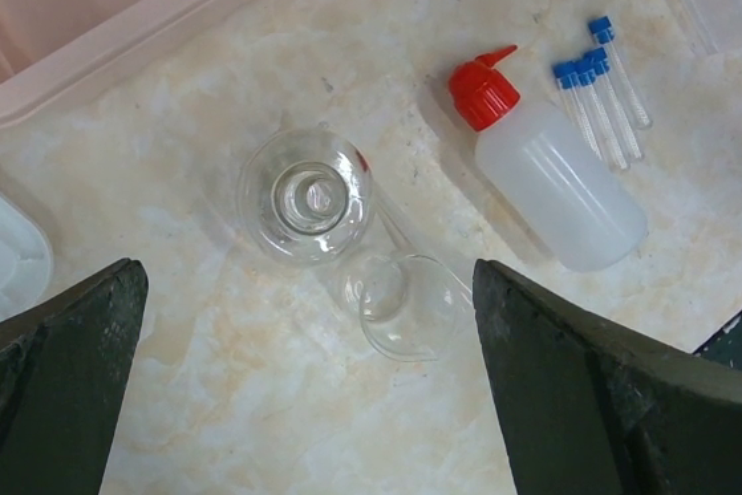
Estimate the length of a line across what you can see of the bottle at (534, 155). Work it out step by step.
Real size ≈ 15.0 cm
Opposite edges: (464, 65), (617, 260)
Size in the image = √((617 - 464)² + (260 - 65)²) = 248 px
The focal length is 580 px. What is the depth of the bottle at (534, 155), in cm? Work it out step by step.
Distance from the camera = focal length · real size / size in the image = 580 · 15.0 / 248 = 35.1 cm
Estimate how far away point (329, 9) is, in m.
0.367
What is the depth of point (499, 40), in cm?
38.5
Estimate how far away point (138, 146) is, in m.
0.349
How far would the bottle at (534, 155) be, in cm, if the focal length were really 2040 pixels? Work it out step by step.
Distance from the camera = focal length · real size / size in the image = 2040 · 15.0 / 248 = 123.4 cm
